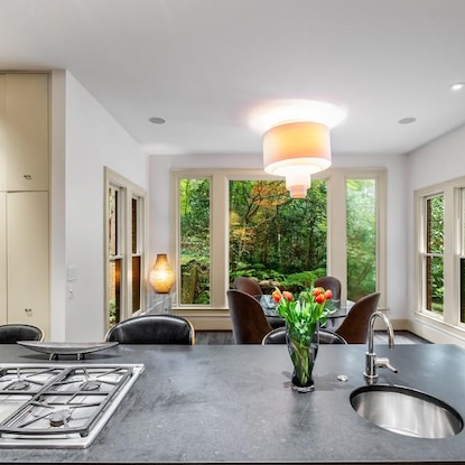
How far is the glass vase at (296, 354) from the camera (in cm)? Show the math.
Opposite edges: (313, 326), (311, 391)
Actual size ≈ 24.6 cm
Size in the image = √((313 − 311)² + (391 − 326)²) = 65 px
Focal length ≈ 340 px
Depth = focal length × actual size / size in the image = 340 × 24.6 / 65 = 128.7 cm
